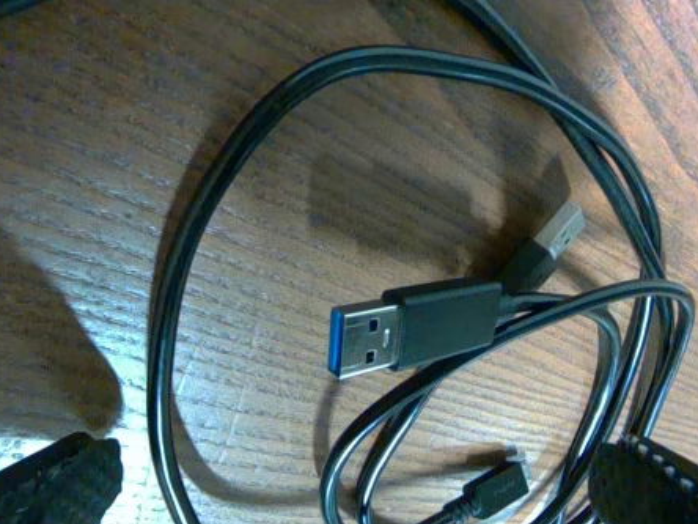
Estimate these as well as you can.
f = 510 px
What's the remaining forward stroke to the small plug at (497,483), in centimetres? Approximately 4.2 centimetres.
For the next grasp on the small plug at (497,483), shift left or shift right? Looks like right.
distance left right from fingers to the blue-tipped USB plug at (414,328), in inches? That's 0.4 inches right.
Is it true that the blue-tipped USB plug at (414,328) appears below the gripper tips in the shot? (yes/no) No.
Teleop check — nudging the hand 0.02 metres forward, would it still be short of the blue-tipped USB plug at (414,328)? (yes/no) no
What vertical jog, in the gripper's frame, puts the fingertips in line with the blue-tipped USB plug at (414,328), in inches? Move 0.9 inches up.
